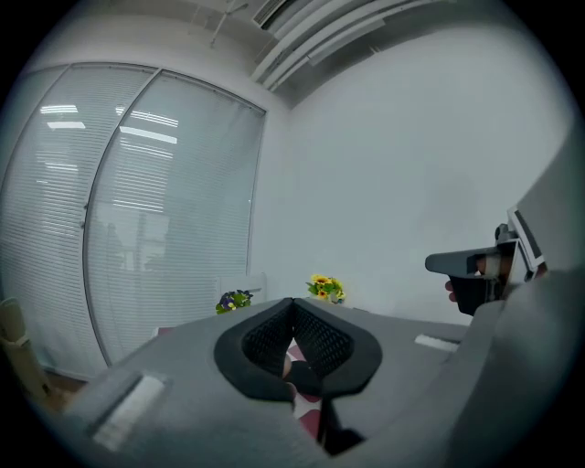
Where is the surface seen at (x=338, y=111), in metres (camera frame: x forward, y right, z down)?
(0.791, 0.340, -0.899)

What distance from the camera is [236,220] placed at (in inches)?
35.34

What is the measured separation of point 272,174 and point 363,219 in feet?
2.623

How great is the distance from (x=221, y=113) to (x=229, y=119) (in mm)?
78

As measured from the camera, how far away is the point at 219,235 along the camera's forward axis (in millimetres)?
820

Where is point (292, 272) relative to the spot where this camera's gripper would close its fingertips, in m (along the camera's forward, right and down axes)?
(0.828, -0.011, 0.224)

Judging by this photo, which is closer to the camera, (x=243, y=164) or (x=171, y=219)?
(x=171, y=219)

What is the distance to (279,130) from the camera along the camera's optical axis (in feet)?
3.719

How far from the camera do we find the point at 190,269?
690 mm

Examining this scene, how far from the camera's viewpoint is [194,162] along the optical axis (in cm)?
69.7

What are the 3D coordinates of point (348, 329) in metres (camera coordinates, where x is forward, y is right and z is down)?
(0.062, 0.030, 0.051)

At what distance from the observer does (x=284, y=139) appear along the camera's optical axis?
117.5 cm

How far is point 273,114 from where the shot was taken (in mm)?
1090

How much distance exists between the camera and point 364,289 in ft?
1.930

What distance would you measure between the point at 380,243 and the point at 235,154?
41.97 inches

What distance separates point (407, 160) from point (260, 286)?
115.4 cm

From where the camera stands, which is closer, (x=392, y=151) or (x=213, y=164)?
(x=392, y=151)

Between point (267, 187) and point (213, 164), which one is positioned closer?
point (213, 164)

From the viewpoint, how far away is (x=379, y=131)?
0.580m

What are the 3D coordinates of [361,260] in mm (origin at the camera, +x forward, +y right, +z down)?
(619, 333, 131)

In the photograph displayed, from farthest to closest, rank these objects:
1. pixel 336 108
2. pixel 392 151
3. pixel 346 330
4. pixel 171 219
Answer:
1. pixel 336 108
2. pixel 171 219
3. pixel 392 151
4. pixel 346 330

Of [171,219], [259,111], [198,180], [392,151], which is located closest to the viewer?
[392,151]

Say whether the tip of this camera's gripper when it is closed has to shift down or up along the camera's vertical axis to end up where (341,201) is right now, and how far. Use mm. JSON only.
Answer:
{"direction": "up", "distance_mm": 229}

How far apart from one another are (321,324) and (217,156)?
1056mm

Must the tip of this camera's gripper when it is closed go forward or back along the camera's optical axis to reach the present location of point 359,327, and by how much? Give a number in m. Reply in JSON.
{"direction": "back", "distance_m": 0.048}

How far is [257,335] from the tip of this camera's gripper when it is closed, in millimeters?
53

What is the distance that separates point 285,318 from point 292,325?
0.014 metres
